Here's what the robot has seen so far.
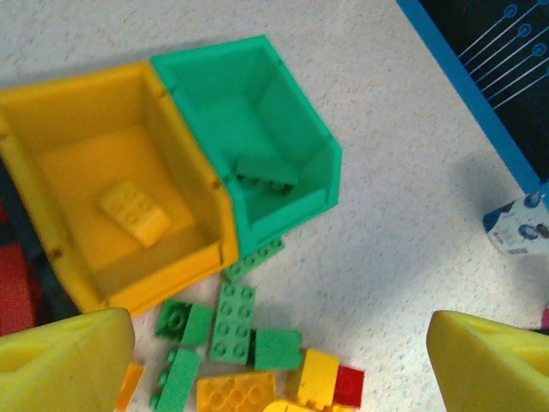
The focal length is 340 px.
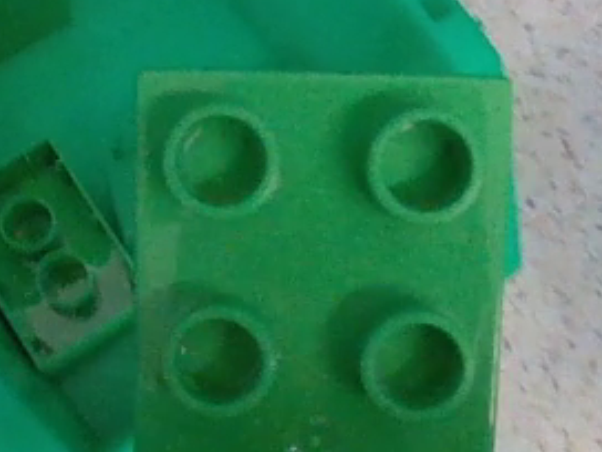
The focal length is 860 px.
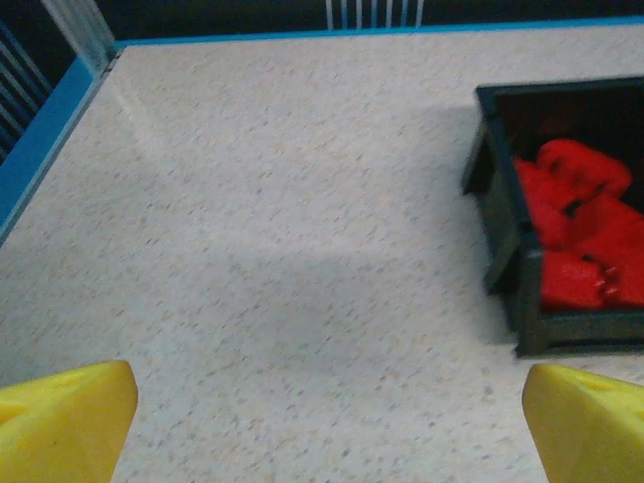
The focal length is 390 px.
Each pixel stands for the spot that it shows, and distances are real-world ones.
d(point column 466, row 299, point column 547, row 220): 3.0 in.
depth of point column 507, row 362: 9.7 in.
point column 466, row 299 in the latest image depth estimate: 10.8 in.
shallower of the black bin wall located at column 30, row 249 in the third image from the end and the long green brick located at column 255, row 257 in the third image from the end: The black bin wall.
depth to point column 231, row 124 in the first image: 14.5 in.
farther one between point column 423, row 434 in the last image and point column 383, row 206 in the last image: Point column 383, row 206 in the last image.
